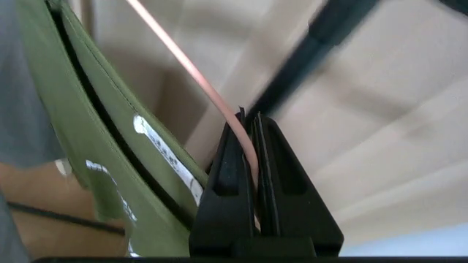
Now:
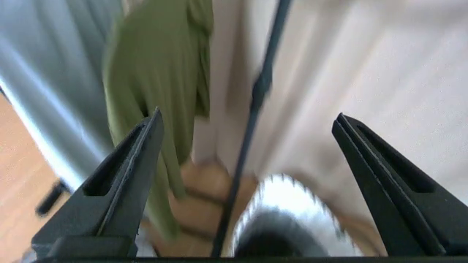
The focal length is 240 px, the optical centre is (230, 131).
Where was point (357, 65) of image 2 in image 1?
[300, 140]
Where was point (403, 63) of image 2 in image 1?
[343, 146]
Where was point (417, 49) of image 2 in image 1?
[358, 139]
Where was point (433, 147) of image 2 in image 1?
[351, 210]
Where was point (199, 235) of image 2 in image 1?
out of view
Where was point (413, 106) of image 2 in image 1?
[342, 179]
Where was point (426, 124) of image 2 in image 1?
[350, 193]
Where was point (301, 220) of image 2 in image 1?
out of view
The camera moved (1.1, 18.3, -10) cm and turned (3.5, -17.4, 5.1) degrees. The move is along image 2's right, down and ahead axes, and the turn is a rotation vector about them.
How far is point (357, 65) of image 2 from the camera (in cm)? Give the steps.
In image 1: (300, 140)
Lens distortion: small
Without the rotation = (300, 140) rotated by (-3.5, 17.4, -5.1) degrees = (392, 146)
Disparity in y = 146 - 65 = 81 px
Pixels from centre = 146 - 131 = 15 px
Depth = (focal length * move down - pixels from centre * move ahead) / disparity = (240 * 18.3 - 15 * (-10)) / 81 = (4392 - (-150)) / 81 = 4542 / 81 = 56.1 cm
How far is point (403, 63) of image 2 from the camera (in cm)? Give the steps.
In image 1: (343, 146)
Lens distortion: small
Without the rotation = (343, 146) rotated by (-3.5, 17.4, -5.1) degrees = (454, 150)
Disparity in y = 150 - 63 = 87 px
Pixels from centre = 150 - 131 = 19 px
Depth = (focal length * move down - pixels from centre * move ahead) / disparity = (240 * 18.3 - 19 * (-10)) / 87 = (4392 - (-190)) / 87 = 4582 / 87 = 52.7 cm
